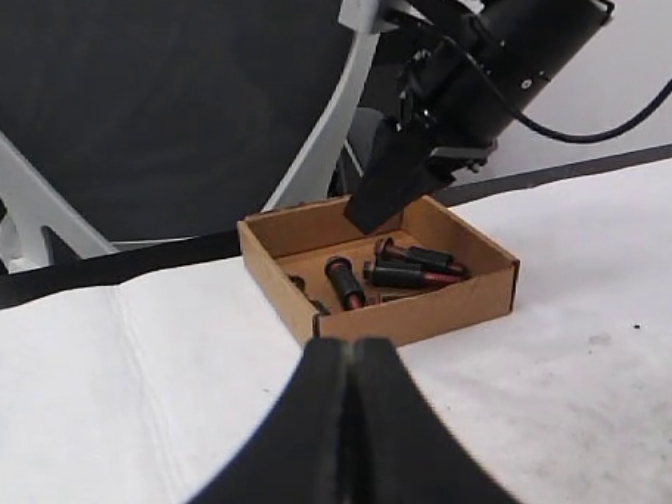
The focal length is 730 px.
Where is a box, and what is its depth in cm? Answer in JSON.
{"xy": [292, 240], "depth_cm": 59.3}
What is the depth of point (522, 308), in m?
0.515
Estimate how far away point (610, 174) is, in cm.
74.1
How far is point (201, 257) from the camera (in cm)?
60.1
